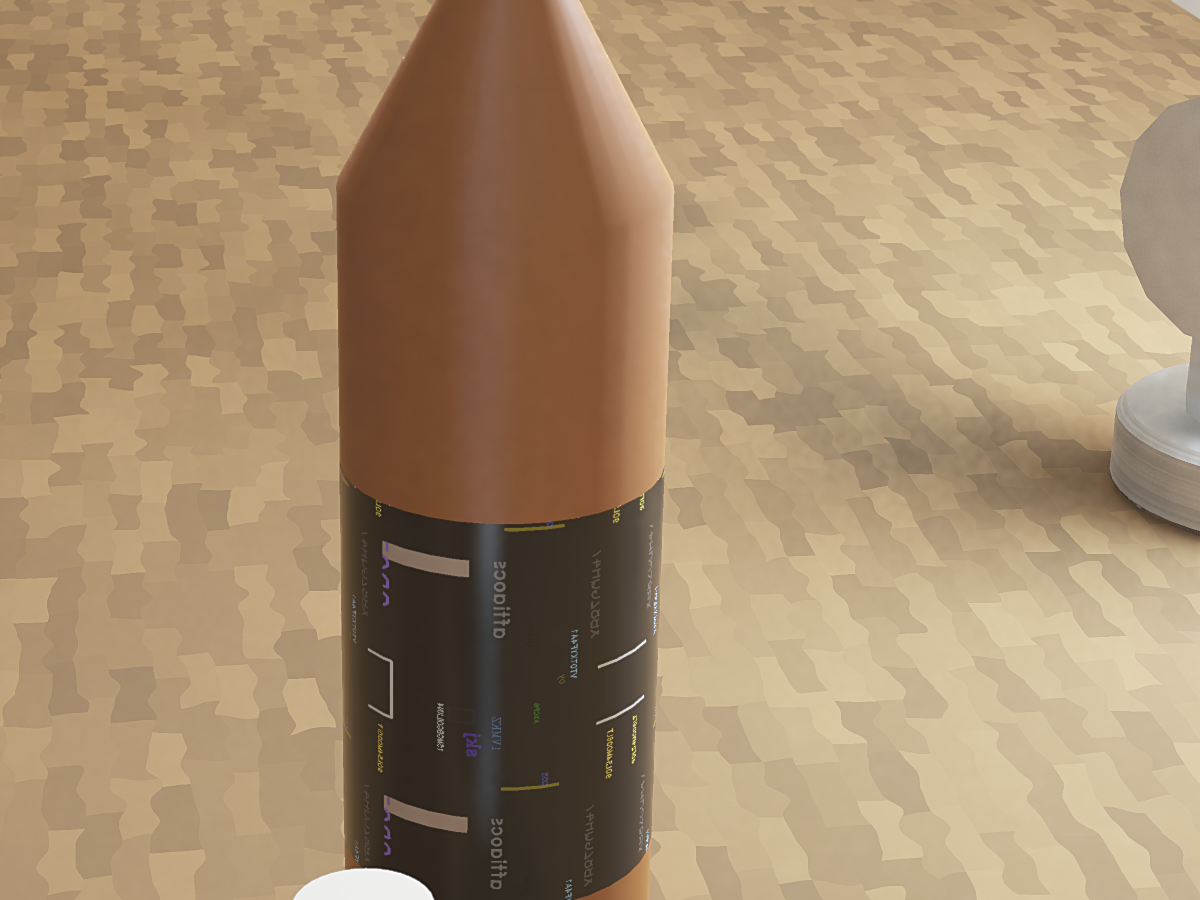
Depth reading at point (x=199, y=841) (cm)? 85.3 cm
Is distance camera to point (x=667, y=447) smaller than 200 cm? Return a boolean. True
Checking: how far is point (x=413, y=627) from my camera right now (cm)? 71.9 cm
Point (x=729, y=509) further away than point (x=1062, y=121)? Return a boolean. False
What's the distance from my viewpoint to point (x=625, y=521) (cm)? 71.8 cm
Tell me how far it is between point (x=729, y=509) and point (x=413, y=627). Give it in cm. 39.7 cm
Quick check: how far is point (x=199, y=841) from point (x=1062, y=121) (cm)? 96.0 cm
